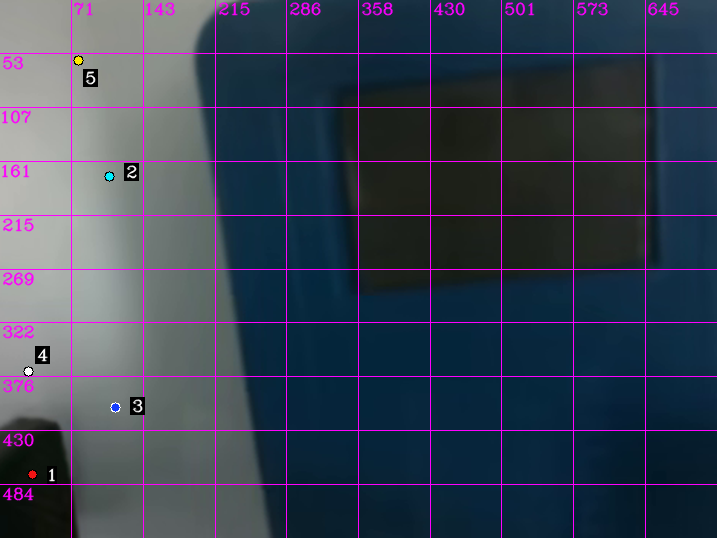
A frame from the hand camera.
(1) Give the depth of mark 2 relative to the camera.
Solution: approximately 13.2 centimetres
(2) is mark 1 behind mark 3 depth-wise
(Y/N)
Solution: N
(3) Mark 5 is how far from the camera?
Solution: approximately 13.0 centimetres
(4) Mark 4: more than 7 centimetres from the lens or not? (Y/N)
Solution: Y
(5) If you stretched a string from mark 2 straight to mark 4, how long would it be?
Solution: approximately 3.2 centimetres
